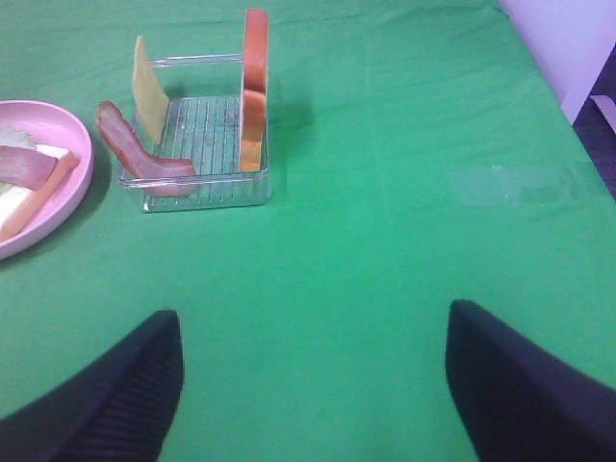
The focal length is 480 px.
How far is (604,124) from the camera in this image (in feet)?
1.93

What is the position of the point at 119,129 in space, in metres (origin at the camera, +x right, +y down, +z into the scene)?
(-0.167, -0.075, 0.428)

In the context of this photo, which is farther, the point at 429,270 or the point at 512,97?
the point at 512,97

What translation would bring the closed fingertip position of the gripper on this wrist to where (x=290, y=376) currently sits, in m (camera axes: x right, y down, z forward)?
(-0.013, 0.088, 0.235)

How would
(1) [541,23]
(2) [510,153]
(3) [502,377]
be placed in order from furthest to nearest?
(1) [541,23] > (2) [510,153] > (3) [502,377]

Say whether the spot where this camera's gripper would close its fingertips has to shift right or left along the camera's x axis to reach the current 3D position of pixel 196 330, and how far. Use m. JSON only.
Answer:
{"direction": "left", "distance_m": 0.088}

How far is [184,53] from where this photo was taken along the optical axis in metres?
0.62

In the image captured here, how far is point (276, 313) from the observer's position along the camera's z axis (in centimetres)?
38.7

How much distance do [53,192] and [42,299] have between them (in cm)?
11.6

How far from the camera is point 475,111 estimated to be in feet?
1.77

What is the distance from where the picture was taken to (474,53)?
0.61m

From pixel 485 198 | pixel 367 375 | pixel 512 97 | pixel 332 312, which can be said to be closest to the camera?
pixel 367 375

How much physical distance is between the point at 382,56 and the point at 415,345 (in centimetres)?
38.2

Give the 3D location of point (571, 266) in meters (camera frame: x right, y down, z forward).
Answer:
(0.222, 0.044, 0.411)

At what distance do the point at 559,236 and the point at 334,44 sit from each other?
1.184ft

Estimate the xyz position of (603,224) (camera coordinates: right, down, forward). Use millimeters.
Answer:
(266, 9, 438)

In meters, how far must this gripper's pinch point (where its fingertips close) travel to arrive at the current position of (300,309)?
0.27

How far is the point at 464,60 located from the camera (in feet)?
1.97

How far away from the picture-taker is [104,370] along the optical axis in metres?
0.09

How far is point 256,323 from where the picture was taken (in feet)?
1.25

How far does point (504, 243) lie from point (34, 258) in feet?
1.35

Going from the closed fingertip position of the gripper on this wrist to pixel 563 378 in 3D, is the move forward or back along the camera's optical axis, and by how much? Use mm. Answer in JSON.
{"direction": "back", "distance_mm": 38}

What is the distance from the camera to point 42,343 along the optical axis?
376 mm

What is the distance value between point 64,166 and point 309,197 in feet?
0.80

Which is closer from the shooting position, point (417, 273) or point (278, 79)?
point (417, 273)

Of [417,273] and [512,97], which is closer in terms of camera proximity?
[417,273]

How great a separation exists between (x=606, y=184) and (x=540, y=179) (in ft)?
0.20
